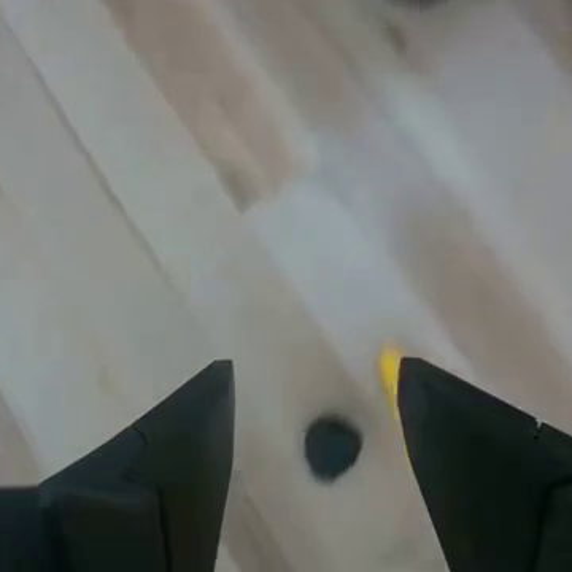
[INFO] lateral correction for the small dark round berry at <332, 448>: right
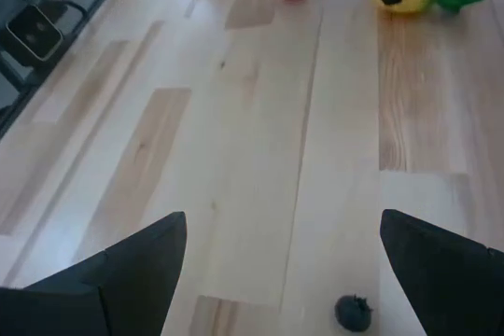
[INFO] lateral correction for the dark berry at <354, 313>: right
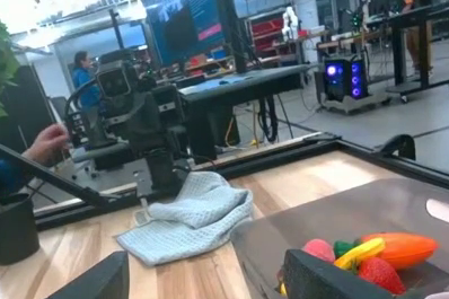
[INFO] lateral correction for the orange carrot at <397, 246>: right
